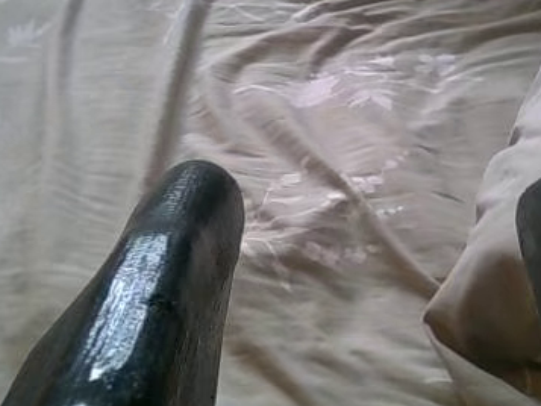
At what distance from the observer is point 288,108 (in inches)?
23.22

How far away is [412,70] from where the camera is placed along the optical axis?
0.621 meters

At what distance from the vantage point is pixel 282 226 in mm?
466

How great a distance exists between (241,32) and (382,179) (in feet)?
0.958

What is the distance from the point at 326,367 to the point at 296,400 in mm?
29

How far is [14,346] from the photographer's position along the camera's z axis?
0.431m

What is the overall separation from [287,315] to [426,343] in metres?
0.095

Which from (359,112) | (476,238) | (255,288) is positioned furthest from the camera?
(359,112)

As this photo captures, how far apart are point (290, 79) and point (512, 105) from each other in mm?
225

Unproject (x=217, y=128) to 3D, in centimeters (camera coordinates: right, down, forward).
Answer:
(-4.9, -7.1, 58.1)

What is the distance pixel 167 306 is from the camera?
0.065 m

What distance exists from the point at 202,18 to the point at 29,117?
0.745ft

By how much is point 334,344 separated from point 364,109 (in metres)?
0.252

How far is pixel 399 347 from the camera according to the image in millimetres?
402

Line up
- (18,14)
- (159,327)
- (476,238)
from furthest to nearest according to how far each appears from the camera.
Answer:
(18,14) > (476,238) > (159,327)

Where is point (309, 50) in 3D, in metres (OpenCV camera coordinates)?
(0.043, -0.167, 0.660)

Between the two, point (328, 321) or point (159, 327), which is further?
point (328, 321)

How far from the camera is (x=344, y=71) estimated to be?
0.630 meters

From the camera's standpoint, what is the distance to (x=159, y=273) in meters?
0.068

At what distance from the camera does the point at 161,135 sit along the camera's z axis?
57.9 centimetres

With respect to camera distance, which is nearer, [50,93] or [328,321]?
[328,321]

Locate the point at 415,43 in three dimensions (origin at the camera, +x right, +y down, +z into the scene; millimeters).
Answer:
(160, -177, 655)
